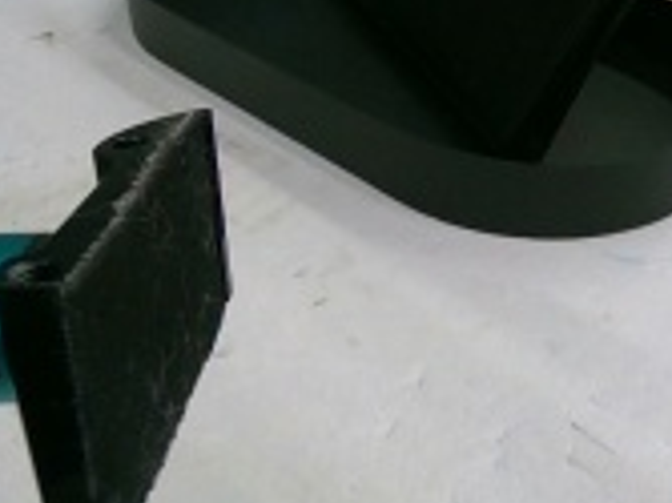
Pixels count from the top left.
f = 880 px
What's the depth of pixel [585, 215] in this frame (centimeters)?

27.5

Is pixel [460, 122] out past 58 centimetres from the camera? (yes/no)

No

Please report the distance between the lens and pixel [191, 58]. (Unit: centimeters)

36.2

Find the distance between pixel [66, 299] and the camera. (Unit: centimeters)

7.3

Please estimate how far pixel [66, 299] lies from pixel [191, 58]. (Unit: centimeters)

30.2

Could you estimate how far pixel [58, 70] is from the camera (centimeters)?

38.6

